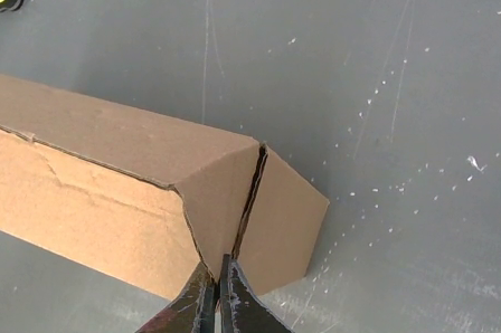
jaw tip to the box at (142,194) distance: 3.8cm
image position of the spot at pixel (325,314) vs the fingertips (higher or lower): lower
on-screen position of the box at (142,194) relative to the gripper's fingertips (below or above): above
